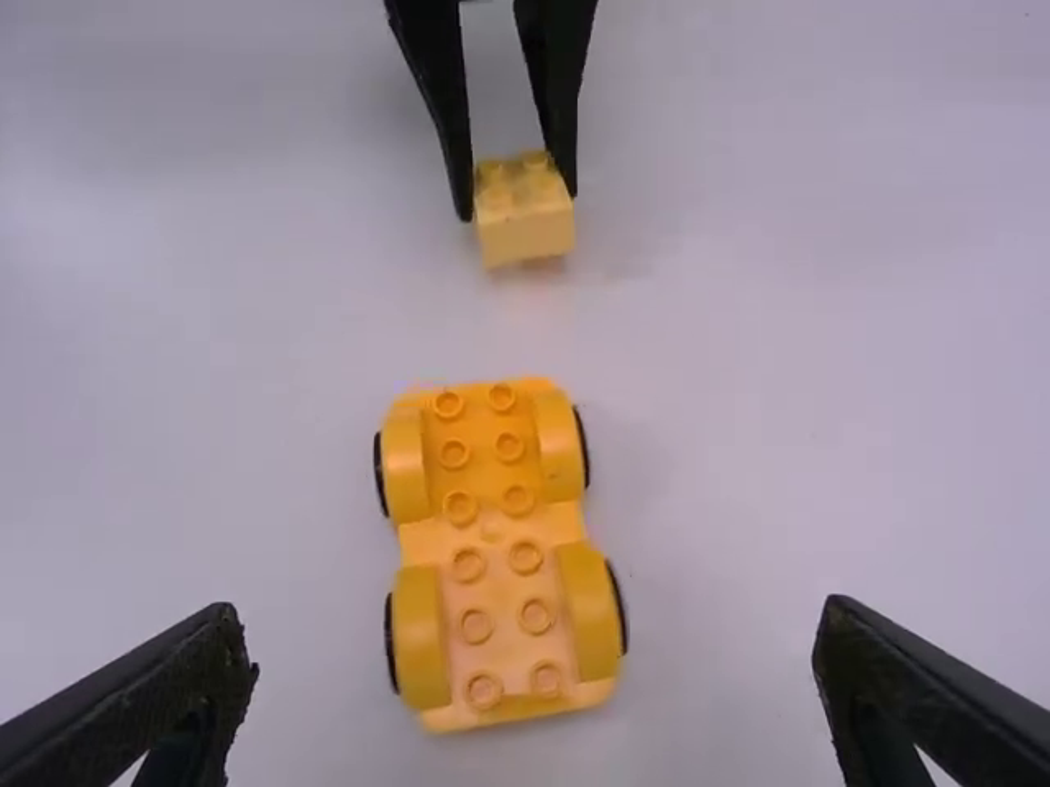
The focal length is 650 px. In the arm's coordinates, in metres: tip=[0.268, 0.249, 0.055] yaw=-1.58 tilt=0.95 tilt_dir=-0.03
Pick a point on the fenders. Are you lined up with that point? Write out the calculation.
Fenders: pixel (420, 638)
Where the gripper would land if it went straight down: (525, 681)
Error right in the picture: about -0.024 m
Error up in the picture: about 0.008 m
Picture right, in the arm's axes = (cos(yaw), sin(yaw)) = (cos(-1.58), sin(-1.58)) = (-0.009, -1.000)
Picture up, in the arm's axes = (-sin(yaw), cos(yaw)) = (1.000, -0.009)
Move = error right * picture right + error up * picture up = -0.024 * (-0.009, -1.000) + 0.008 * (1.000, -0.009) = (0.008, 0.024) m
Target = tip + move = (0.268, 0.249) + (0.008, 0.024) = (0.276, 0.273) m
Distance to move = sqrt(0.008^2 + 0.024^2) = 0.025 m
Lined up (within 0.02 m)? 0.025 >= 0.02, so no
